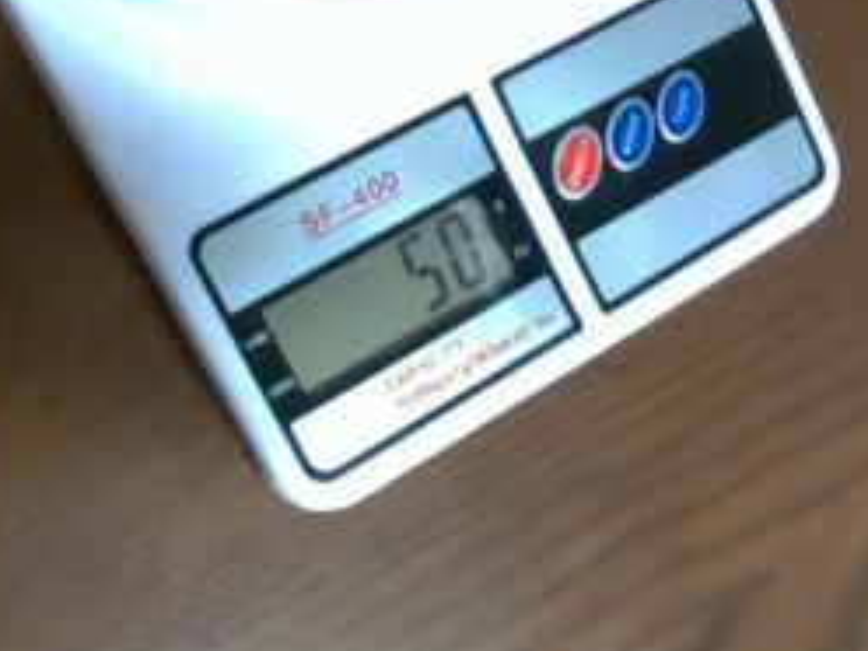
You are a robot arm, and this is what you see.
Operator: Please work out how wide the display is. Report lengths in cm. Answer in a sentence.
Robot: The true width of the display is 1.9 cm.
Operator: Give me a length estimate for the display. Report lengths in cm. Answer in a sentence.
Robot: A ruler laid along the display would read about 5.1 cm.
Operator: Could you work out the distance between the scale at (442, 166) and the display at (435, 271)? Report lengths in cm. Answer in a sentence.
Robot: The 3D distance between the scale at (442, 166) and the display at (435, 271) comes to 2.2 cm.
